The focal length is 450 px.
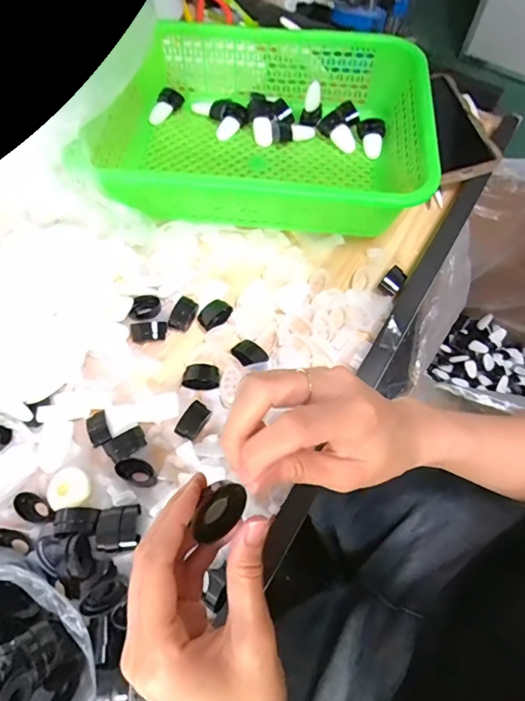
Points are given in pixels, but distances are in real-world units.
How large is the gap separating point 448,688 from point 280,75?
0.667 m

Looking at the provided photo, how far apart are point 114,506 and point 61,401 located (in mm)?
105

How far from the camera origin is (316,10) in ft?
4.137

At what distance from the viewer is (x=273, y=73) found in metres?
0.567

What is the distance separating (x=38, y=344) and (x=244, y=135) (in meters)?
0.354

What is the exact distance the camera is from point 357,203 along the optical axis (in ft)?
1.380

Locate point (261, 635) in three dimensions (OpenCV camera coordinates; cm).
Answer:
(-0.1, 13.6, 21.3)

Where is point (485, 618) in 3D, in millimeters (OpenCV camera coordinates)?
(186, 222, 372)

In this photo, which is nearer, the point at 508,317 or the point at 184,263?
the point at 184,263

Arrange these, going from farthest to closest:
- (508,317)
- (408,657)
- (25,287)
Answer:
(508,317)
(25,287)
(408,657)

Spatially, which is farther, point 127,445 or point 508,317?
point 508,317

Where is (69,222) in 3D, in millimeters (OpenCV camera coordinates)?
(-181, -120, 420)

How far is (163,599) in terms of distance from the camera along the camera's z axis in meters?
0.205

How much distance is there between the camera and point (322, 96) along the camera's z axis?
1.893 ft

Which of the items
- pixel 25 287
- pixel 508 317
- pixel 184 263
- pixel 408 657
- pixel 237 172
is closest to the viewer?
pixel 408 657

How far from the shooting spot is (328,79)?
1.865 feet

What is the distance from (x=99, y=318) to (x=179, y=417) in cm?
12.4

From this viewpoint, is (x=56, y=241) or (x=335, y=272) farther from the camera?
(x=335, y=272)

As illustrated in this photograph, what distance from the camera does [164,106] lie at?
1.883 ft

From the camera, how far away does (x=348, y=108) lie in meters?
0.561

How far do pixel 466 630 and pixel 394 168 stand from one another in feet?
1.563

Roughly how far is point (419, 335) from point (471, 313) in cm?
46.9

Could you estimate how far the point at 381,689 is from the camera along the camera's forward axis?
1.239 feet
